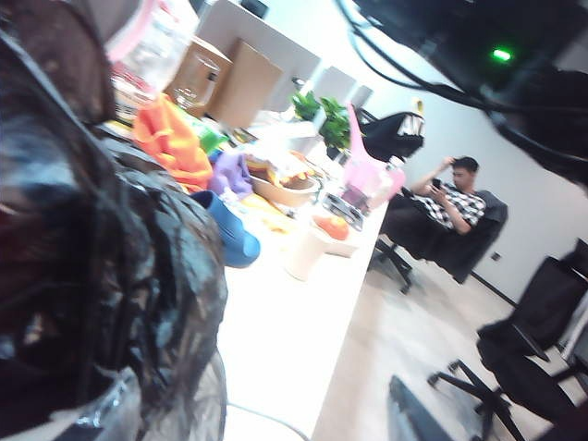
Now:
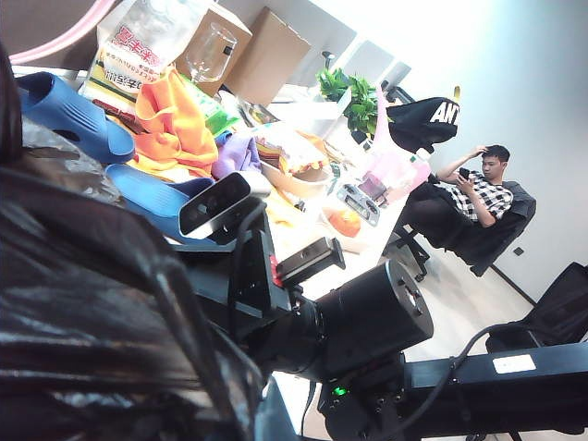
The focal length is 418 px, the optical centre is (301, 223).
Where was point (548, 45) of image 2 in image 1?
hidden
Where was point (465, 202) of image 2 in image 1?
[439, 211]
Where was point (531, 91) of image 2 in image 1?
hidden
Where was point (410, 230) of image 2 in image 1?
[390, 244]
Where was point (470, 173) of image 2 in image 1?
[441, 183]
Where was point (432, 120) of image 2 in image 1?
[400, 133]
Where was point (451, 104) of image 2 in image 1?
[416, 117]
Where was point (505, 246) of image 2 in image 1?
[482, 252]
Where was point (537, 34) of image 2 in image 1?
hidden
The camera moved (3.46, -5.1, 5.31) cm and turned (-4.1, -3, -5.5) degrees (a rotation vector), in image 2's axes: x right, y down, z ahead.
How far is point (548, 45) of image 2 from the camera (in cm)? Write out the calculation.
In image 1: hidden, so can't triangulate
Depth by eye: about 419.3 cm
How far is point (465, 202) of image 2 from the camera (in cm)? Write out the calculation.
In image 1: (439, 211)
Lens distortion: small
Corrected for the turn = (439, 211) rotated by (4.1, 3, 5.5) degrees = (466, 195)
Shift in y = 195 - 202 = -7 px, too small to triangulate
Depth by eye: about 328.7 cm
